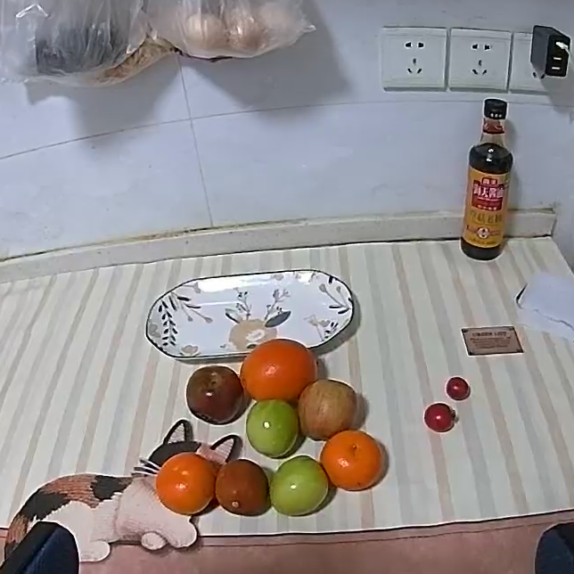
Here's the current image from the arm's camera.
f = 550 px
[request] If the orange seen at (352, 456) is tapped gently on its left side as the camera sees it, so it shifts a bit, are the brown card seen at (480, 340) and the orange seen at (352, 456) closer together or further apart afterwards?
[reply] closer together
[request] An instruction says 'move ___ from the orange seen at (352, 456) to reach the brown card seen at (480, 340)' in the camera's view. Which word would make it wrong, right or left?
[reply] left
